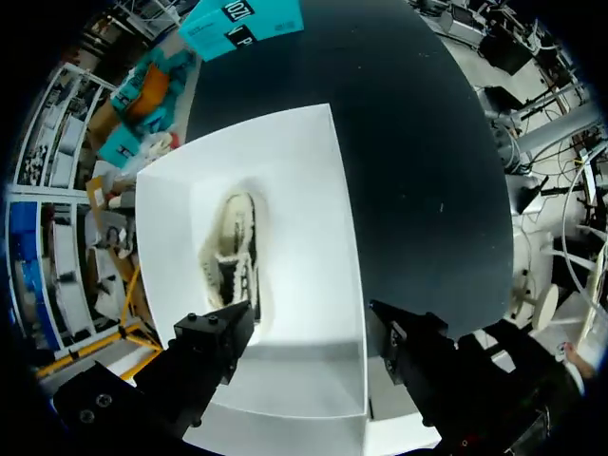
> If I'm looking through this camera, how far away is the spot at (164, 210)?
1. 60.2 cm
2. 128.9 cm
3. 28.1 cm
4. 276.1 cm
3
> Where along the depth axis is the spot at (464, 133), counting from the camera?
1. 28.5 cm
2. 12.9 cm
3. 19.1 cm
1
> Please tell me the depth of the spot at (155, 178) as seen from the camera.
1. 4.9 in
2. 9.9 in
2
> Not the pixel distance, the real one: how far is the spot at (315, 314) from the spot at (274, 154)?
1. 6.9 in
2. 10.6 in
2
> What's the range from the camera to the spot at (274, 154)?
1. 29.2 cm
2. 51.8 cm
1
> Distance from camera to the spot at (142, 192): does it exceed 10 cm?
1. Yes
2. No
1
